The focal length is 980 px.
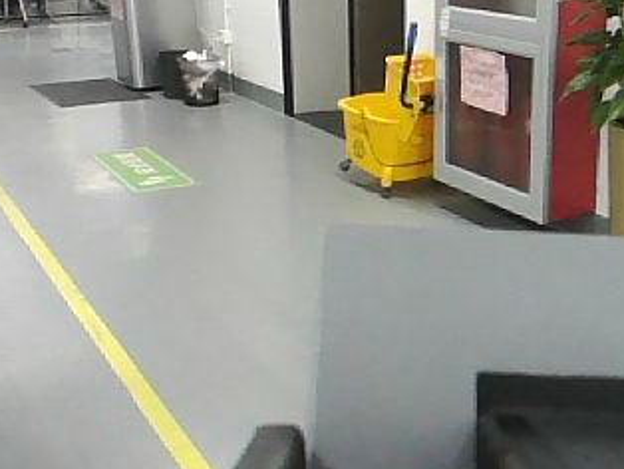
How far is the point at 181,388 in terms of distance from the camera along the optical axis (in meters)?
2.443

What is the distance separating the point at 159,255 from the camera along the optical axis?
3371 mm

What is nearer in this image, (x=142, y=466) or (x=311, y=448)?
(x=311, y=448)

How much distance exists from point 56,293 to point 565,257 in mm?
3048

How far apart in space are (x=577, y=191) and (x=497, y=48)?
1.816ft

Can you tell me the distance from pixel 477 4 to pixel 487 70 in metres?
0.243

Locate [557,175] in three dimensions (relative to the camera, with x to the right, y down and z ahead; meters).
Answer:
(0.807, -0.192, 3.192)

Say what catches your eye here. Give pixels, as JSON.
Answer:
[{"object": "yellow mop bucket", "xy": [388, 136]}]

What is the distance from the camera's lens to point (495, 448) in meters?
0.107

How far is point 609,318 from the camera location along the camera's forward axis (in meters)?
0.137

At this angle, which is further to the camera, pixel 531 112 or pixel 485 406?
pixel 531 112

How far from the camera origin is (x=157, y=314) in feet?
9.437

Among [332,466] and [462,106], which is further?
[462,106]

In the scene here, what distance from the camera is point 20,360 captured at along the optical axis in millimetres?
2632

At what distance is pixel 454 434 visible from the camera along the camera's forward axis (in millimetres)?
129

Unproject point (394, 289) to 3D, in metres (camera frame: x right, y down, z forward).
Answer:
(0.012, 0.008, 0.138)

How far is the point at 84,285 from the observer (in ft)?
10.224

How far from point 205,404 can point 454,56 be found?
1.747 meters
